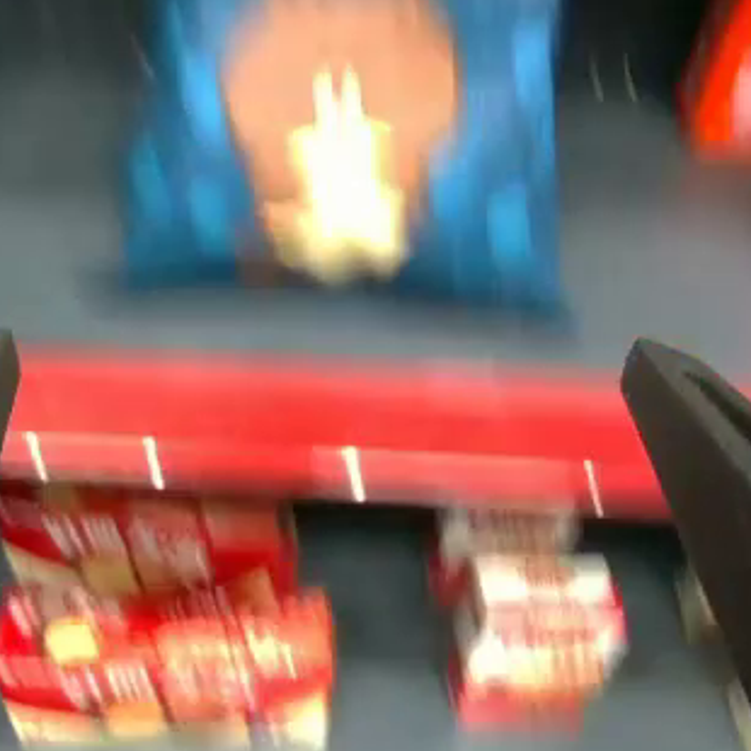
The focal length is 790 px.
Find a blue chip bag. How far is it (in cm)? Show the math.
Position in the image: (340, 156)
Endpoints: (144, 125), (553, 128)
Apparent span = sqrt((553 - 144)**2 + (128 - 125)**2) = 409 px
Actual span ~ 14.9 cm
Depth = focal length * actual span / apparent span = 790 * 14.9 / 409 = 28.8 cm
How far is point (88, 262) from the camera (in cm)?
33.1
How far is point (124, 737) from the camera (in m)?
0.63
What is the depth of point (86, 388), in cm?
30.4
